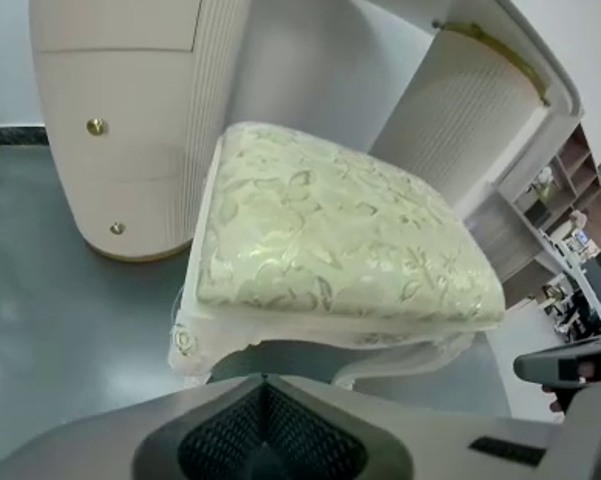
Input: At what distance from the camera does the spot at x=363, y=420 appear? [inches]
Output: About 2.7 inches.
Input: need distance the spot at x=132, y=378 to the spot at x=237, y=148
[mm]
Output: About 440 millimeters.
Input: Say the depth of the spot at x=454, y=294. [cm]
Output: About 20.1 centimeters.
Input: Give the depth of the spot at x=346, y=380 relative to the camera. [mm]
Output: About 444 millimeters.
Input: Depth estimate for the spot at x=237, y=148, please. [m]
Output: About 0.200 meters.
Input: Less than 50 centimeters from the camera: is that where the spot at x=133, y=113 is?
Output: Yes.
